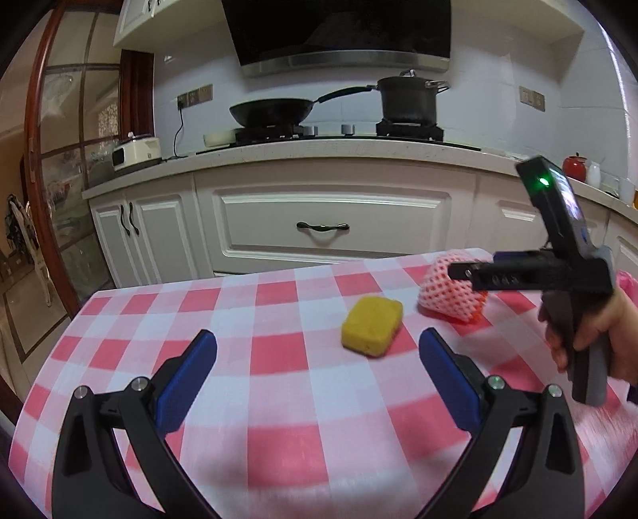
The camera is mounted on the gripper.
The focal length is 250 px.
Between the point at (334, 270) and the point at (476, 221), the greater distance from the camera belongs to the point at (476, 221).
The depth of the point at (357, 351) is 236 millimeters.
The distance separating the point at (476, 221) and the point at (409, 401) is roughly 499 millimeters.
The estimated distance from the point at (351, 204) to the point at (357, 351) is 395 millimeters.
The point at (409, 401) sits 176 millimeters from the camera.
